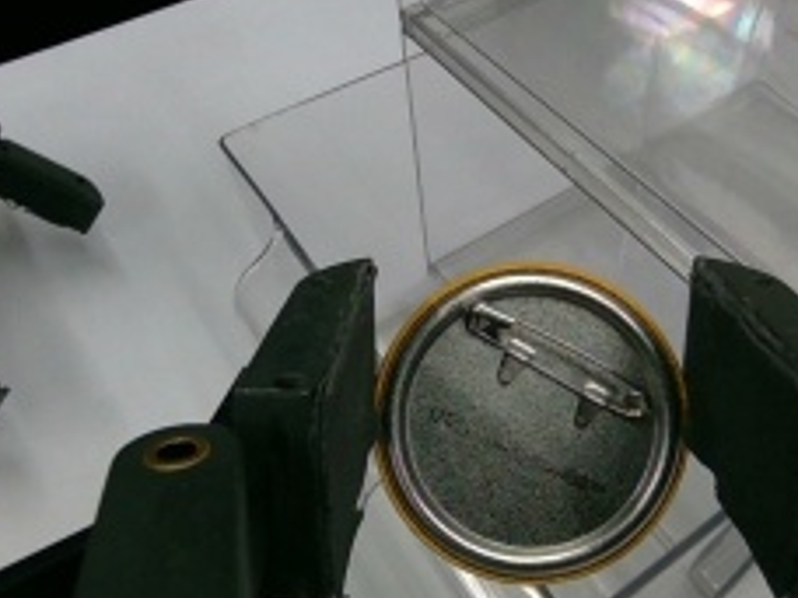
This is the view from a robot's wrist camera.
Prompt: Hey, how wide's the round metal-backed pin badge?
Response: 1.4 inches

Prompt: From the camera, how far is the round metal-backed pin badge?
Response: 3.7 inches

